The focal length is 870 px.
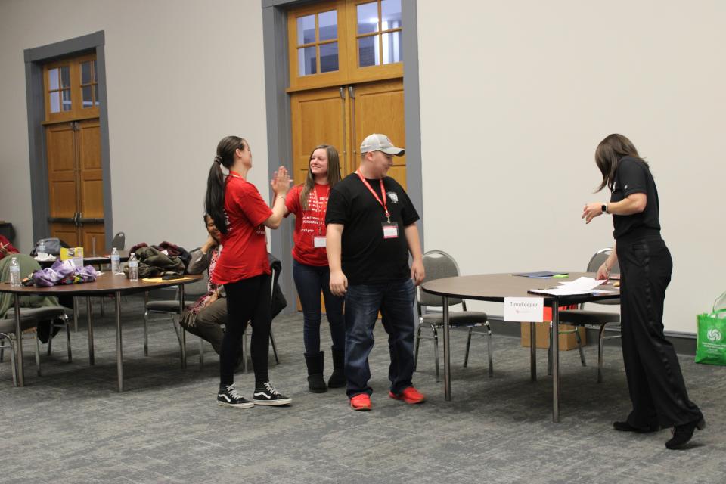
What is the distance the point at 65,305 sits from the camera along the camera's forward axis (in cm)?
729

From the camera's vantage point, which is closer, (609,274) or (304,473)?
(304,473)

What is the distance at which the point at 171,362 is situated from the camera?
20.5 feet

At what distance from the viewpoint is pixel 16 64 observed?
11633mm

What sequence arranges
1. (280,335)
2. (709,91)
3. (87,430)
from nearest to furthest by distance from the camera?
1. (87,430)
2. (709,91)
3. (280,335)

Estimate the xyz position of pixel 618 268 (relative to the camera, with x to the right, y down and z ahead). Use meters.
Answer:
(1.58, 0.17, 5.41)

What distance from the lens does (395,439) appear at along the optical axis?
405 centimetres

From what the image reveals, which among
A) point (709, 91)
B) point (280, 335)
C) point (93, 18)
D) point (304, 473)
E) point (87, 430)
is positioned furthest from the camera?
point (93, 18)

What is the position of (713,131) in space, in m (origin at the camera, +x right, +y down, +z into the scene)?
(2.29, -0.72, 5.70)

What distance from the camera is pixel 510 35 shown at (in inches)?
261

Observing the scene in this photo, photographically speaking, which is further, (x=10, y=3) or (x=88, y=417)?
(x=10, y=3)

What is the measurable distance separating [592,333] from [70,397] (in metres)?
3.65

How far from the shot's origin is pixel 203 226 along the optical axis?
932cm

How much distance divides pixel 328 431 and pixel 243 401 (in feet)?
2.42

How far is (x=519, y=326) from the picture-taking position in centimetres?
676

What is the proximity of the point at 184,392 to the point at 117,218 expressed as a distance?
5646 mm

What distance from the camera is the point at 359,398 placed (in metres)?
4.64

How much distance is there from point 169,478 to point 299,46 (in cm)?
554

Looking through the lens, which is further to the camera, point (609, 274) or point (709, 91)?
point (709, 91)

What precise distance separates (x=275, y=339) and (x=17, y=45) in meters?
6.88

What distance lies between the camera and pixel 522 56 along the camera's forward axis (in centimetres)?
657

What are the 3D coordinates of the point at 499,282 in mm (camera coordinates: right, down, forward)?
(747, 221, 4785)

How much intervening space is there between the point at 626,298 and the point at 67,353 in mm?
4490
